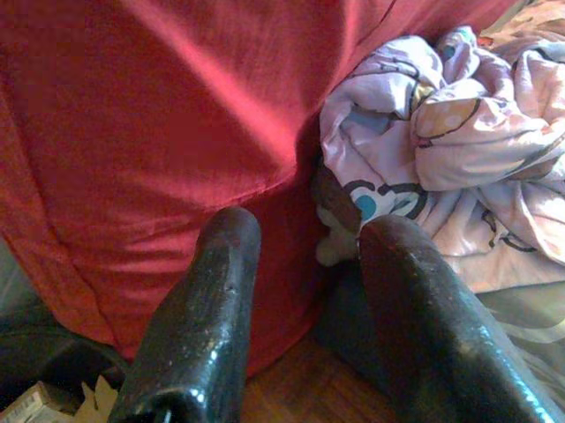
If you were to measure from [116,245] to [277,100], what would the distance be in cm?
15.4

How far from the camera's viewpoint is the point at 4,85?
0.467 ft

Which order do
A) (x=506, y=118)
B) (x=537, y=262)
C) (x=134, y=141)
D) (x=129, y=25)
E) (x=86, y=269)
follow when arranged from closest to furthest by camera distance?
(x=129, y=25) → (x=134, y=141) → (x=86, y=269) → (x=506, y=118) → (x=537, y=262)

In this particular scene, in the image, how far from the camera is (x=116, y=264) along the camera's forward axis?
0.273 m

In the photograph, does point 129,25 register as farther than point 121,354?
No

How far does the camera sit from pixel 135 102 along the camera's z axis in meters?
0.168

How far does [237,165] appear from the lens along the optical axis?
0.871ft

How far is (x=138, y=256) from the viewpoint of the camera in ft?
0.909

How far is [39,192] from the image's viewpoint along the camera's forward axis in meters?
0.195

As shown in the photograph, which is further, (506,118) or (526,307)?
(526,307)

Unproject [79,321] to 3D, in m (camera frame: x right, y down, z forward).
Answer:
(-0.194, 0.106, 0.335)

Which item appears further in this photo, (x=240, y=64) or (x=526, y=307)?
(x=526, y=307)

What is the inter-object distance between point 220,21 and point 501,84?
0.353m

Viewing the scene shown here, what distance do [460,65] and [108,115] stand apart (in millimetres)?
430

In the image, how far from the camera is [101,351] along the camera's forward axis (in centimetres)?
36.8

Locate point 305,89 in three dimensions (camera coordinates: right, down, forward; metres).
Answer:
(0.017, -0.095, 0.280)

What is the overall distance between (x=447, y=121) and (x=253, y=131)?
18.9 centimetres

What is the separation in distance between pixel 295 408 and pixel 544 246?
0.485 m

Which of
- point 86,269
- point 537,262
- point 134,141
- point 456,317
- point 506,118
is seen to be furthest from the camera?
point 537,262

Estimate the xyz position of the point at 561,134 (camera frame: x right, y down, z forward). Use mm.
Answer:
(241, -66, 304)

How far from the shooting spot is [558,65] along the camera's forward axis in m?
0.373

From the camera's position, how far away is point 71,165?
0.606 ft

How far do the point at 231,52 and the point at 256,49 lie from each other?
1.7cm
